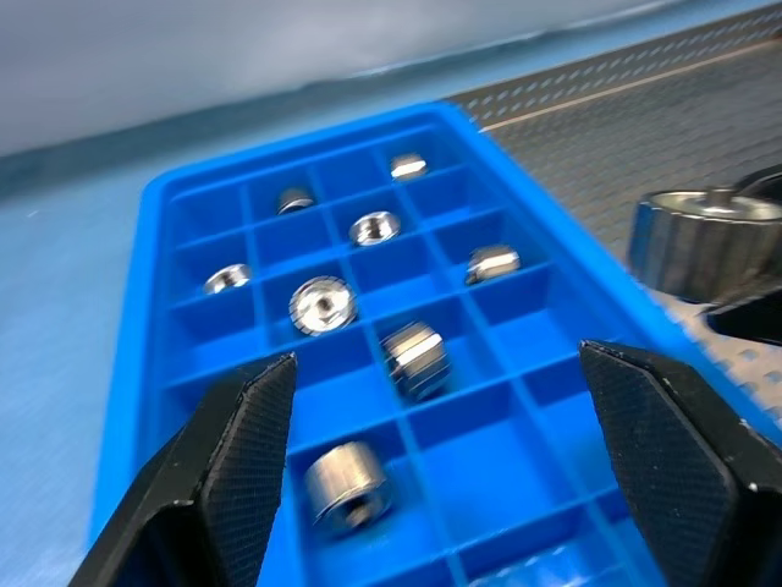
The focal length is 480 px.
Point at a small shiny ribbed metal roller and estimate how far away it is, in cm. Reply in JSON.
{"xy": [348, 488], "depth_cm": 18.8}
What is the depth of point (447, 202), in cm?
34.7
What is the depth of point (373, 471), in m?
0.20
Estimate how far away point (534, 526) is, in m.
0.17
